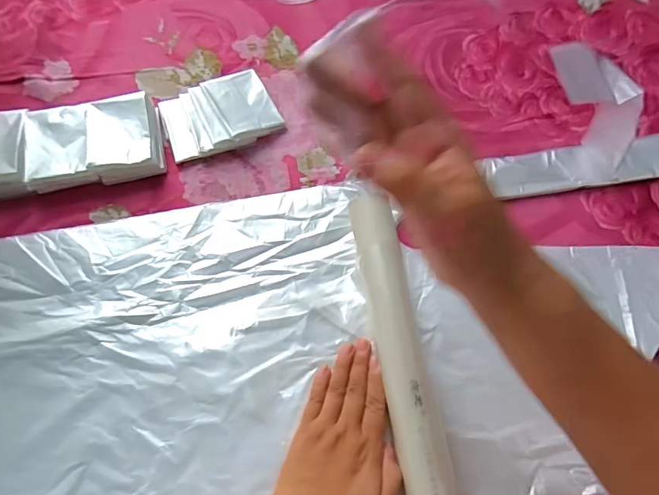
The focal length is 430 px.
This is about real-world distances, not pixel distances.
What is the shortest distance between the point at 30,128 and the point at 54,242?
0.406 ft

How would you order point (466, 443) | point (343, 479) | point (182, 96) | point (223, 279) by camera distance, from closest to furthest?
1. point (343, 479)
2. point (466, 443)
3. point (223, 279)
4. point (182, 96)

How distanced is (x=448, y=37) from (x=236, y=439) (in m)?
0.48

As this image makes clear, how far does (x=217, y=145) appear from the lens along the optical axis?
0.45 metres

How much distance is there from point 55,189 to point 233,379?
0.895 feet

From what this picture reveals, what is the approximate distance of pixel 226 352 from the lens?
371 mm

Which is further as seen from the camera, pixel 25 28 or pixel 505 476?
pixel 25 28

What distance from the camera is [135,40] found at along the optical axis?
522 mm

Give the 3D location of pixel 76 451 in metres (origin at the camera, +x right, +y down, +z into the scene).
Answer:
(-0.211, 0.171, 0.351)

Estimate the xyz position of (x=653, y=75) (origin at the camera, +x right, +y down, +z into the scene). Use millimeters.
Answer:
(356, -188, 490)

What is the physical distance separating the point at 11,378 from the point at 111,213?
0.564 ft

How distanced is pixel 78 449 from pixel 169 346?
0.11 meters

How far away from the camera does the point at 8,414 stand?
0.36 metres

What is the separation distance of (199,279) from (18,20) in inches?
15.90

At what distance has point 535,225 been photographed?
0.43 m

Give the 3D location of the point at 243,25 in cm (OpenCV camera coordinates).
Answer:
(-10.4, -26.6, 53.1)

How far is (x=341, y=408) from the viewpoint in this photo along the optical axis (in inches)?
13.67

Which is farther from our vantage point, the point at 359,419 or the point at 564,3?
the point at 564,3

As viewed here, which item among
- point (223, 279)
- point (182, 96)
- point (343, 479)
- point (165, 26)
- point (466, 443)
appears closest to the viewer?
point (343, 479)

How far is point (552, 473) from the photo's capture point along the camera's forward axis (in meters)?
0.34

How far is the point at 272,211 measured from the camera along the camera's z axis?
0.43 metres

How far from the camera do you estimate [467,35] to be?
1.693 feet

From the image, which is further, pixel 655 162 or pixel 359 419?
pixel 655 162
